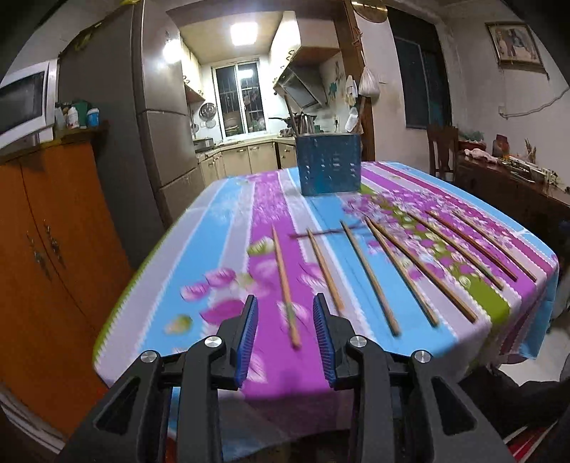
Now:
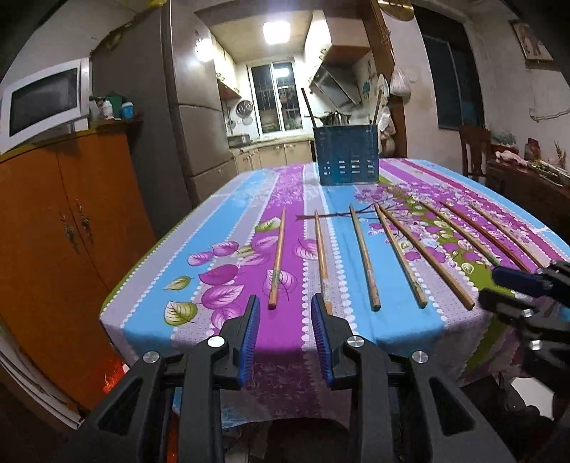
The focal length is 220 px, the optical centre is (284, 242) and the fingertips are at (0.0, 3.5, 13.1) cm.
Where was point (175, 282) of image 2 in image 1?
[174, 323]
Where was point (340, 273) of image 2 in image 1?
[353, 300]
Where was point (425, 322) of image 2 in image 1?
[439, 340]
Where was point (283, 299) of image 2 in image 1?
[305, 336]
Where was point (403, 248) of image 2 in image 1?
[405, 266]
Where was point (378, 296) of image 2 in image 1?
[395, 321]
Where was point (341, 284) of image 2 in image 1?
[357, 313]
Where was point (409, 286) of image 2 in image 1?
[420, 308]
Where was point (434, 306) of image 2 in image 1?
[445, 324]
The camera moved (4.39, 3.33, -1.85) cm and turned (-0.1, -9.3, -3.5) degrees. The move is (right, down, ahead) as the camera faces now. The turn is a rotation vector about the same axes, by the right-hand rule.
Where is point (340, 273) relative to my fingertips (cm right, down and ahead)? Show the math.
In image 1: (353, 300)
Lens distortion: small
Without the rotation = (353, 300) rotated by (0.1, 9.3, 3.5) degrees = (391, 309)
Disparity in x = 391 - 340 = 51 px
Pixels from centre = 391 - 284 = 107 px
Depth = (focal length · move right - pixels from centre · move ahead) / disparity = (220 · 4.39 - 107 · (-1.85)) / 51 = (965.8 - (-197.95)) / 51 = 1163.75 / 51 = 22.8 cm
Right of the camera ≈ 6.0 cm
Down from the camera ≈ 3.3 cm
From the fingertips = (right, down, depth) - fingertips = (6.0, 3.3, 22.8) - (0.0, 3.5, 13.1) = (6.0, -0.2, 9.7) cm
Would the fingertips close on that exact spot? no
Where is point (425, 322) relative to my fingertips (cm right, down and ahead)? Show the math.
In image 1: (439, 340)
Lens distortion: too large to triangulate
Depth by eye ≈ 14.1 cm
Right of the camera ≈ 11.3 cm
Down from the camera ≈ 6.4 cm
From the fingertips = (right, down, depth) - fingertips = (11.3, 6.4, 14.1) - (0.0, 3.5, 13.1) = (11.3, 2.9, 1.0) cm
Would the fingertips close on that exact spot? no
